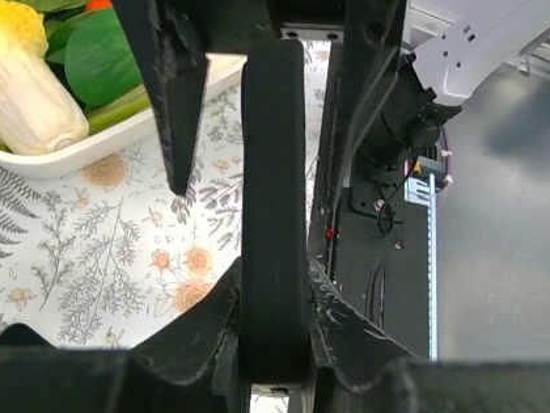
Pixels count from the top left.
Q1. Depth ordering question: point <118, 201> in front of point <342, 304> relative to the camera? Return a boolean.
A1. false

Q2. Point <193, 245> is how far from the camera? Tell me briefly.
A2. The camera sees point <193, 245> at a depth of 53.8 cm.

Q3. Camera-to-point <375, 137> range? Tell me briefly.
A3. From the viewpoint of this photo, point <375, 137> is 61.2 cm away.

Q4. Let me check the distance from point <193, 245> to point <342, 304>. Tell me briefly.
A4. A string stretched from point <193, 245> to point <342, 304> would measure 44.5 cm.

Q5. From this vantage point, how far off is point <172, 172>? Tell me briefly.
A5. From the viewpoint of this photo, point <172, 172> is 23.3 cm away.

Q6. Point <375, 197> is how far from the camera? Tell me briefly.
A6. The estimated depth of point <375, 197> from the camera is 62.4 cm.

